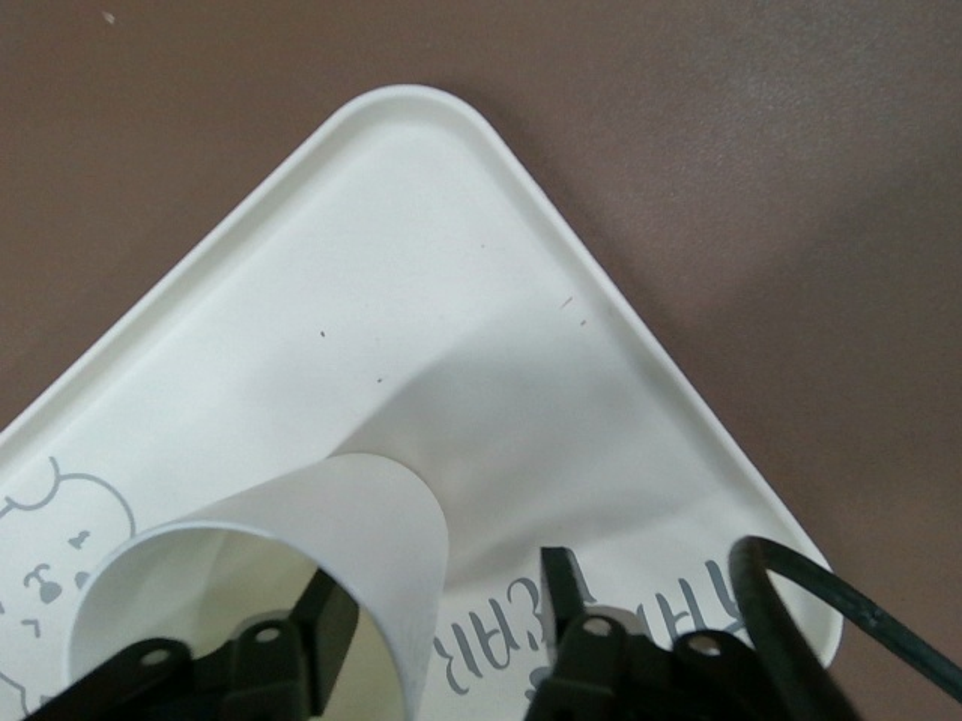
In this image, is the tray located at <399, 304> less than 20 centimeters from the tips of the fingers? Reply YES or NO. YES
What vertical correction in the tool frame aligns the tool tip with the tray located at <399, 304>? up by 7.5 centimeters
